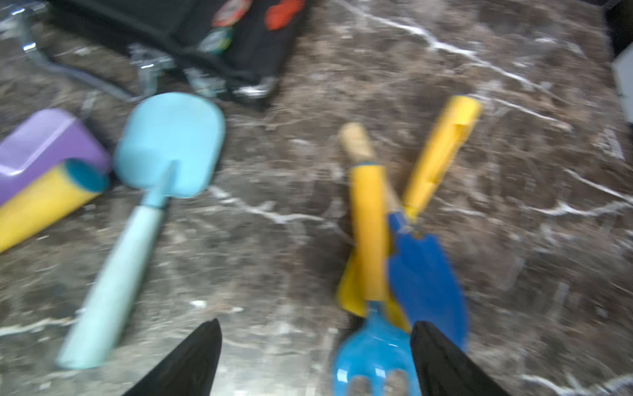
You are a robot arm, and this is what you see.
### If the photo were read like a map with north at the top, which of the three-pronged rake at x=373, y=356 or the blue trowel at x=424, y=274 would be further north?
the blue trowel

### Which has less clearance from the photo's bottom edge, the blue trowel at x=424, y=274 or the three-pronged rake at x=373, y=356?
the three-pronged rake

